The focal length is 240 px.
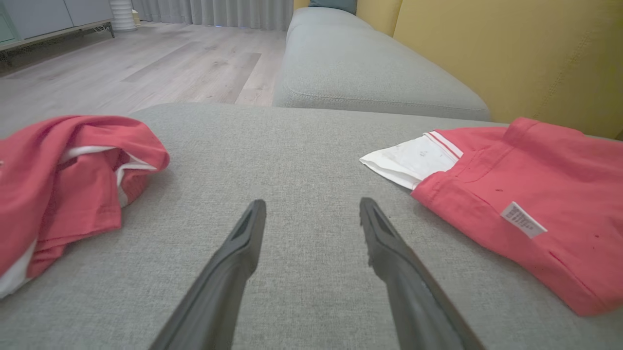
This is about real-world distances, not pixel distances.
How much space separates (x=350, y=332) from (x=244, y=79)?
1.653 meters

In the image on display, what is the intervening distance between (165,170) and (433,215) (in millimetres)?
255

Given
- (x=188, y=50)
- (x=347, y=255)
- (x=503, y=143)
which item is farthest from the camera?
(x=188, y=50)

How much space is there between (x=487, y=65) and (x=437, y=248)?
0.733 metres

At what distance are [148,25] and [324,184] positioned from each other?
3.779 metres

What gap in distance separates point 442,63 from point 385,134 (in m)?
0.777

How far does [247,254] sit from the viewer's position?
0.080 m

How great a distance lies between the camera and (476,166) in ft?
0.785

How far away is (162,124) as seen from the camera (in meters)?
0.314

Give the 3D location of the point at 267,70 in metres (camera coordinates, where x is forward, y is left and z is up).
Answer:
(1.732, 0.320, 0.845)

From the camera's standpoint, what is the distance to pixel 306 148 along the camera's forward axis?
0.278 metres

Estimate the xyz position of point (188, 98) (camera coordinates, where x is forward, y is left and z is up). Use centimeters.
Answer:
(124.9, 65.2, 46.0)

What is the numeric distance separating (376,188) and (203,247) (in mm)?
157

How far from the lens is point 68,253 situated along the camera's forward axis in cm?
16.2

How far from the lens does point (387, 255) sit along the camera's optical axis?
0.256 feet

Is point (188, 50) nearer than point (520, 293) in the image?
No

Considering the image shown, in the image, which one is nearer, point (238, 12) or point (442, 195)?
point (442, 195)

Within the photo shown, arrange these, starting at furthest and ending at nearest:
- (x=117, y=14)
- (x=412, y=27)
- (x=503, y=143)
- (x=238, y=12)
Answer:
(x=238, y=12), (x=117, y=14), (x=412, y=27), (x=503, y=143)

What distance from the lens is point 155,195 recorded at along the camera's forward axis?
20.8 centimetres

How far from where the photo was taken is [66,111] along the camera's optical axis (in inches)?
41.44

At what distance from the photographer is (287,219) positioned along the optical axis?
0.639ft

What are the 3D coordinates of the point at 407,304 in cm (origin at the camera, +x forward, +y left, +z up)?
(6.4, -2.6, -3.2)

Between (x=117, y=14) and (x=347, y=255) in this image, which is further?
(x=117, y=14)
